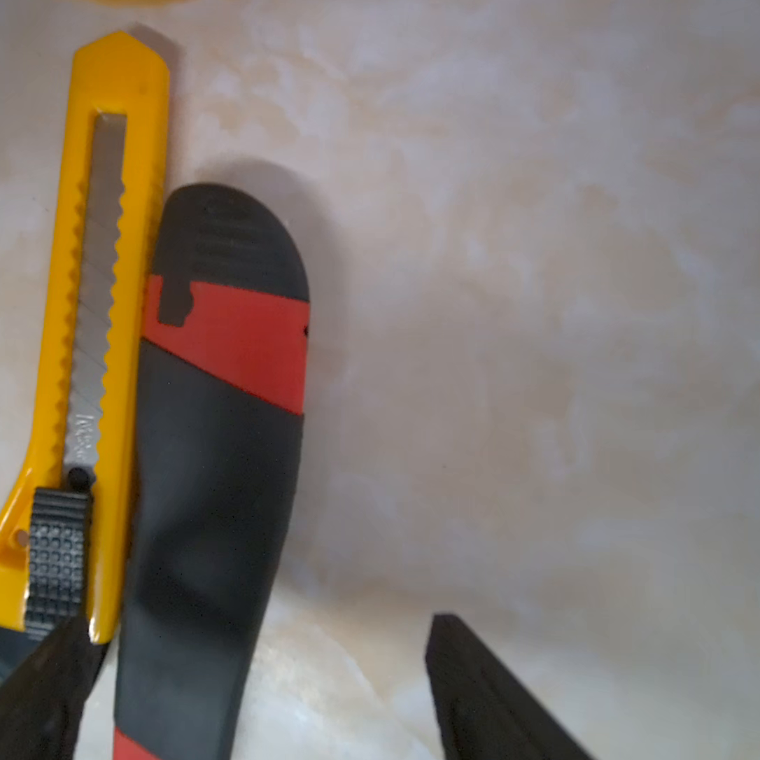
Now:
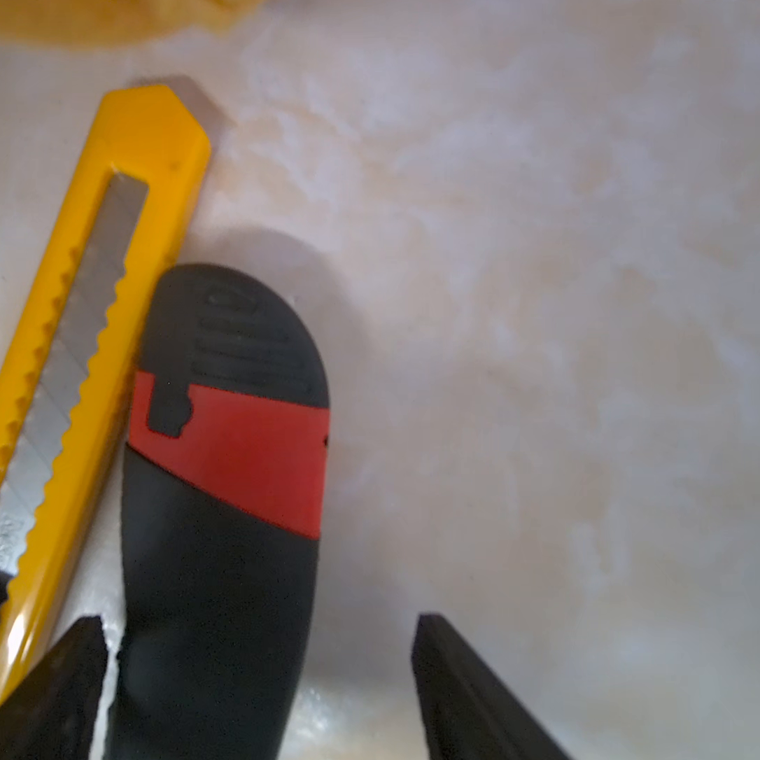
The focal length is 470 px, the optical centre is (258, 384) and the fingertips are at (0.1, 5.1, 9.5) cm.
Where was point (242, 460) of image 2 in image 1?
[235, 344]
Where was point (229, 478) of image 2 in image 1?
[224, 359]
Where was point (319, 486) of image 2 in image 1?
[301, 368]
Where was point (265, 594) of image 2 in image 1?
[255, 459]
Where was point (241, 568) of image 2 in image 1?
[236, 436]
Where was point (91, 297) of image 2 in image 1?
[103, 220]
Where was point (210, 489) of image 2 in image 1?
[209, 369]
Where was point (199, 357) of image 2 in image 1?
[198, 259]
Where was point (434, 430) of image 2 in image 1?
[412, 334]
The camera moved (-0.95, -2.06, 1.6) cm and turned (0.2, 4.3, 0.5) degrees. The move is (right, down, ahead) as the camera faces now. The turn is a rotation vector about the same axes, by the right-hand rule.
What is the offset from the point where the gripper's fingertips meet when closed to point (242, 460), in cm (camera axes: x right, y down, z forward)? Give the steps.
In image 1: (235, 344)
Lens distortion: small
Corrected for the turn = (235, 344) rotated by (-0.2, -4.3, -0.5) degrees = (199, 346)
Disparity in y = 346 - 460 = -114 px
Pixels from centre = 346 - 384 = -38 px
Depth = (focal length · move down - pixels from centre · move ahead) / disparity = (470 · (-2.06) - (-38) · 1.6) / (-114) = (-968.2 - (-60.8)) / (-114) = -907.4 / (-114) = 8.0 cm
Right of the camera = (x - centre x) · depth / focal length = (242 - 258) · 8.0 / 470 = -0.3 cm
Down from the camera = (y - centre y) · depth / focal length = (460 - 384) · 8.0 / 470 = 1.3 cm
Offset = (right, down, depth) - fingertips = (-0.3, 1.3, 8.0) - (0.1, 5.1, 9.5) = (-0.4, -3.8, -1.5) cm
Between the fingers? no
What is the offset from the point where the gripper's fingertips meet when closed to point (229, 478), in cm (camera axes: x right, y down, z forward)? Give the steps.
In image 1: (224, 359)
Lens distortion: small
Corrected for the turn = (224, 359) rotated by (-0.2, -4.3, -0.5) degrees = (188, 361)
Disparity in y = 361 - 478 = -117 px
Pixels from centre = 361 - 384 = -23 px
Depth = (focal length · move down - pixels from centre · move ahead) / disparity = (470 · (-2.06) - (-23) · 1.6) / (-117) = (-968.2 - (-36.8)) / (-117) = -931.4 / (-117) = 8.0 cm
Right of the camera = (x - centre x) · depth / focal length = (229 - 258) · 8.0 / 470 = -0.5 cm
Down from the camera = (y - centre y) · depth / focal length = (478 - 384) · 8.0 / 470 = 1.6 cm
Offset = (right, down, depth) - fingertips = (-0.5, 1.6, 8.0) - (0.1, 5.1, 9.5) = (-0.6, -3.5, -1.5) cm
Between the fingers? no
